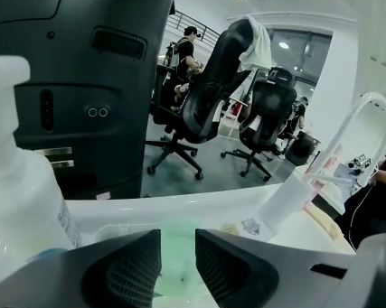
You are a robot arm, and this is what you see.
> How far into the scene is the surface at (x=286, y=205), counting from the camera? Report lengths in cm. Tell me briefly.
Roughly 21.9cm.
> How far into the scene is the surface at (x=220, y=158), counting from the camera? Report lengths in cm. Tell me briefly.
Roughly 168.4cm.
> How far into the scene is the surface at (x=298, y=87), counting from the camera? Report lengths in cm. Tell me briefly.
Roughly 383.8cm.
